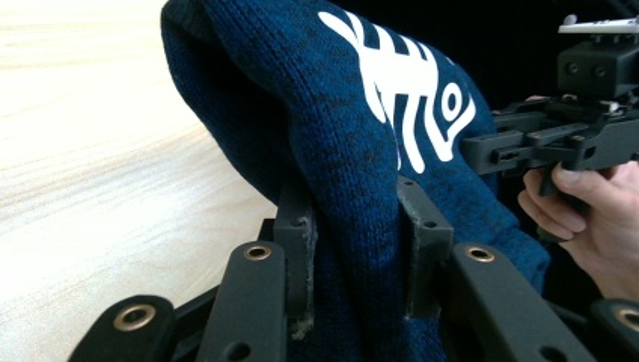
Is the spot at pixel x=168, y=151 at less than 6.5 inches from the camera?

nope

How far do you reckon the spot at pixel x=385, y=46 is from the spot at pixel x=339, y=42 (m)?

roughly 0.054 metres

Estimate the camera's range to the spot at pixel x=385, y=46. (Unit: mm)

roughly 134 millimetres

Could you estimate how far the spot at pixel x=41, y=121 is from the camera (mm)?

roughly 199 millimetres

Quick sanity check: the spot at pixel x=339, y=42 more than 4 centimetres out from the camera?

yep

